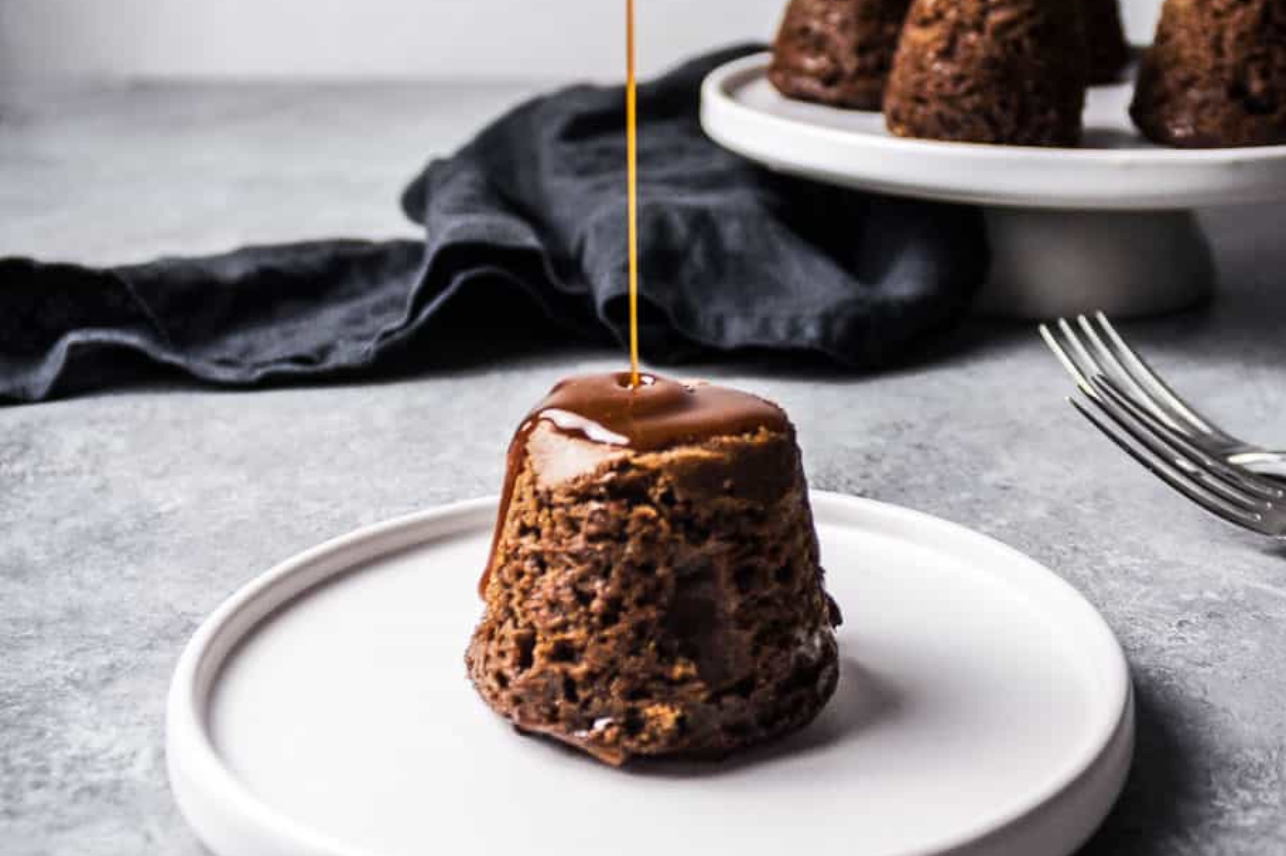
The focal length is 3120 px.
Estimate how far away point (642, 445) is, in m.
0.514
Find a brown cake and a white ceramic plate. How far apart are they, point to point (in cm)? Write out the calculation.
Brown cake: at (655, 572), depth ≈ 51.1 cm
White ceramic plate: at (649, 851), depth ≈ 47.2 cm
Difference in the image plane ≈ 3.8 cm
Depth difference = 51.1 − 47.2 = 3.9 cm
Total distance = √(difference in the image plane² + depth difference²) = √(3.8² + 3.9²) = 5.4 cm
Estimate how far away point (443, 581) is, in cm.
56.8
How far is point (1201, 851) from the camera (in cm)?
49.6
